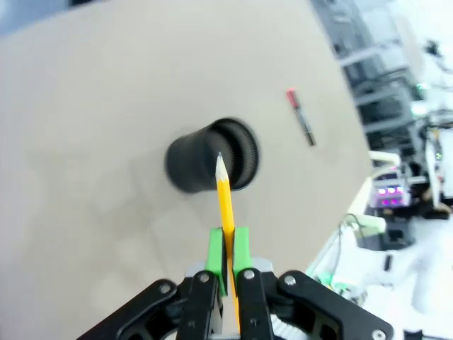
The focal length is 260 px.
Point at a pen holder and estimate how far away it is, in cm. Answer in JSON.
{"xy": [191, 157], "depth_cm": 28.2}
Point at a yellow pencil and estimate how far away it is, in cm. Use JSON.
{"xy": [224, 191], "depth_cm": 14.1}
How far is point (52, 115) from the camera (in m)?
0.254
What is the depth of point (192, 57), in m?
0.374
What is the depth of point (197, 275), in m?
0.109
